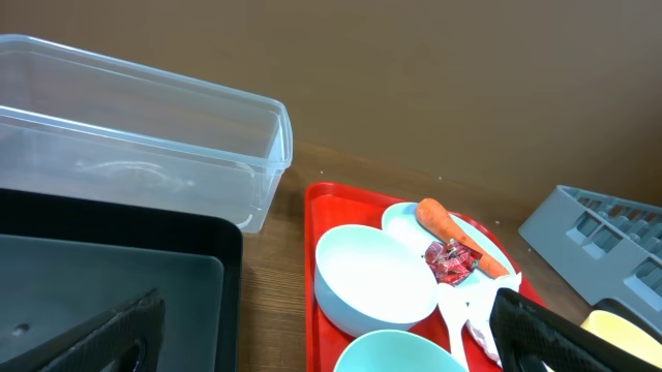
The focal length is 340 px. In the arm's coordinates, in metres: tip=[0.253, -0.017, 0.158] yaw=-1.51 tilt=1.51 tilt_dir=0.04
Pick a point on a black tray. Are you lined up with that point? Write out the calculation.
Black tray: at (102, 270)
Where the gripper would land, going straight down: below the image
Error right in the image ≈ -0.138 m
Error up in the image ≈ 0.134 m
Image right, in the arm's axes = (cos(yaw), sin(yaw)) = (cos(-1.51), sin(-1.51)) = (0.061, -0.998)
Image up, in the arm's axes = (-sin(yaw), cos(yaw)) = (0.998, 0.061)
Move = error right · image right + error up · image up = -0.138 · (0.061, -0.998) + 0.134 · (0.998, 0.061) = (0.125, 0.146) m
Goal = tip + move = (0.253, -0.017) + (0.125, 0.146) = (0.378, 0.129) m
Distance to move = √(0.125² + 0.146²) = 0.192 m
Lined up (within 0.02 m)? 0.192 ≥ 0.02, so no
